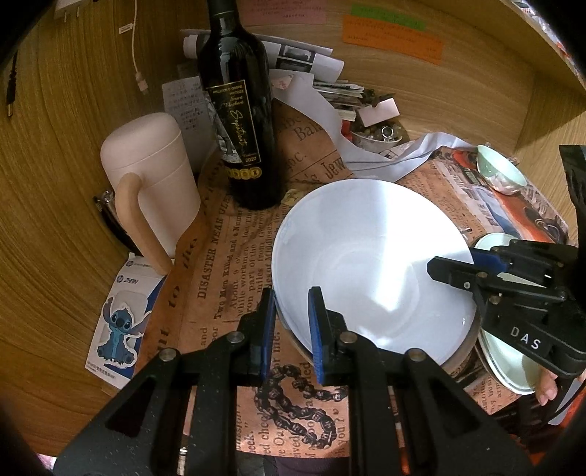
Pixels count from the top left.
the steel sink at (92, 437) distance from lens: Not in the image
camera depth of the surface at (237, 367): 0.066 meters
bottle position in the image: (238, 110)
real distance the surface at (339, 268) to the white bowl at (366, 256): 0.024 meters
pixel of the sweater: Not in the image
